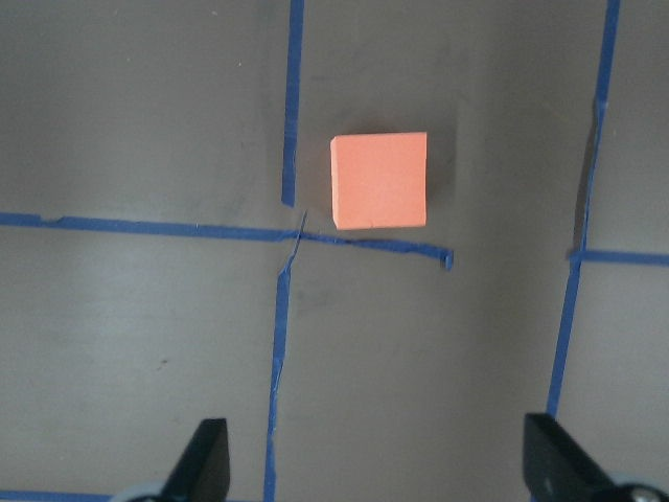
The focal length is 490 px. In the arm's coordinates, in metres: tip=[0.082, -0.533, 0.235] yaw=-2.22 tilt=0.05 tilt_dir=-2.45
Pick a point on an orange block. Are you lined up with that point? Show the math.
Orange block: at (377, 167)
Going straight down, the gripper lands at: (340, 291)
Gap right in the picture ≈ 0.023 m
Gap up in the picture ≈ 0.094 m
Picture right, in the arm's axes = (cos(yaw), sin(yaw)) = (cos(-2.22), sin(-2.22)) = (-0.605, -0.797)
Picture up, in the arm's axes = (-sin(yaw), cos(yaw)) = (0.797, -0.605)
Move = gap right · picture right + gap up · picture up = 0.023 · (-0.605, -0.797) + 0.094 · (0.797, -0.605) = (0.061, -0.075) m
New position = tip + move = (0.082, -0.533) + (0.061, -0.075) = (0.143, -0.608) m
Length of the move = √(0.061² + (-0.075)²) = 0.097 m
Lined up (within 0.02 m)? 0.097 ≥ 0.02, so no
